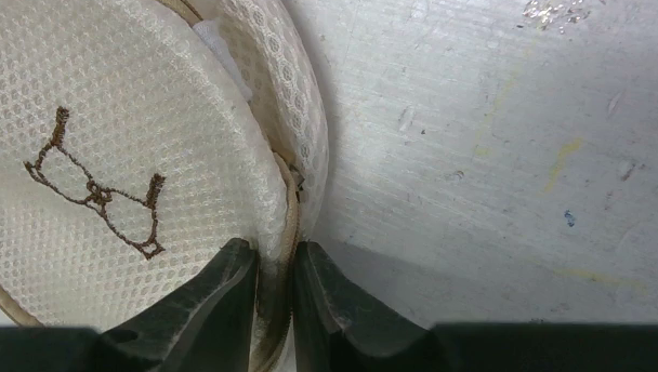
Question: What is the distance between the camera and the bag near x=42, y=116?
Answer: 0.148 m

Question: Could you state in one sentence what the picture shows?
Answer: The picture shows a black gripper pinching the beige-trimmed edge of a white mesh bag with a brown embroidered design, on a worn grey surface.

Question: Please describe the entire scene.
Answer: A black gripper is closed around the edge of a white mesh bag that has a brown bra design stitched on it and beige trim. The bag rests on a scuffed, light grey surface with a few yellowish marks and small specks.

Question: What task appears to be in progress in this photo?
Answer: The gripper appears to be grasping the edge of a white mesh bag.

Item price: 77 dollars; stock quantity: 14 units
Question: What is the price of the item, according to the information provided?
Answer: The price of the item is 77 dollars.

